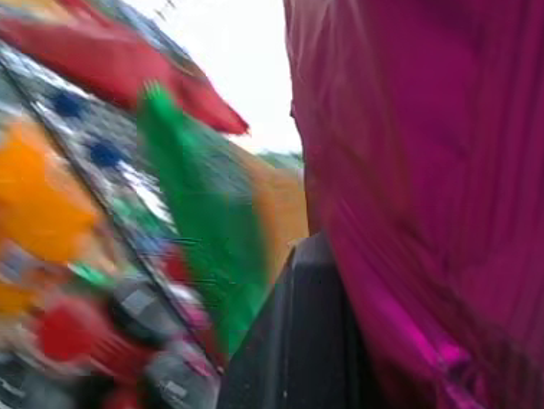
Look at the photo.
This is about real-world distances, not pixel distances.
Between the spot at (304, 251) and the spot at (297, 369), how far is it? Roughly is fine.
About 2cm
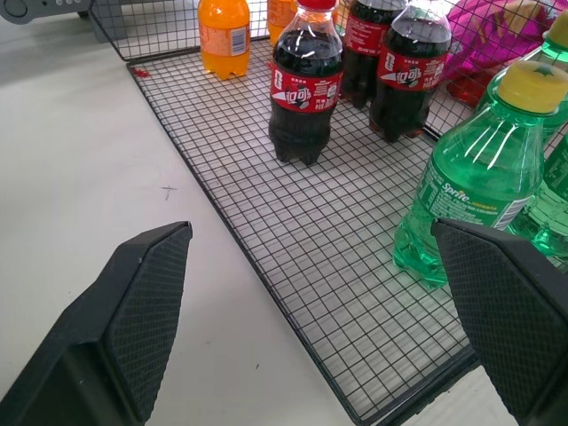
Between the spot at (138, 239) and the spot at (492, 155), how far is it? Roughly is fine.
About 19cm
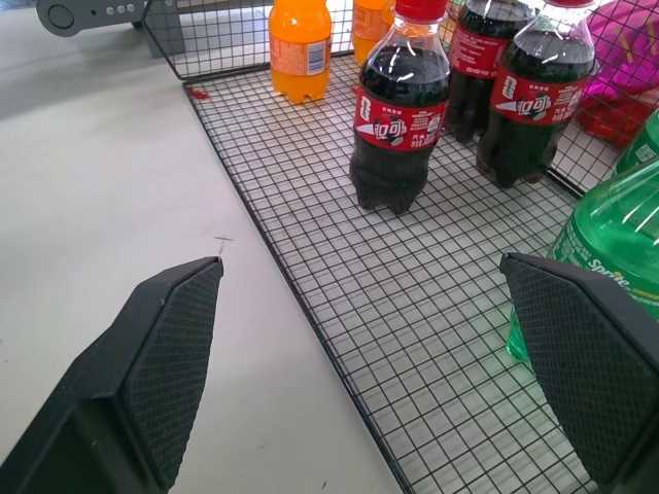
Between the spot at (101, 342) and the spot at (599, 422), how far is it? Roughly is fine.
About 8cm
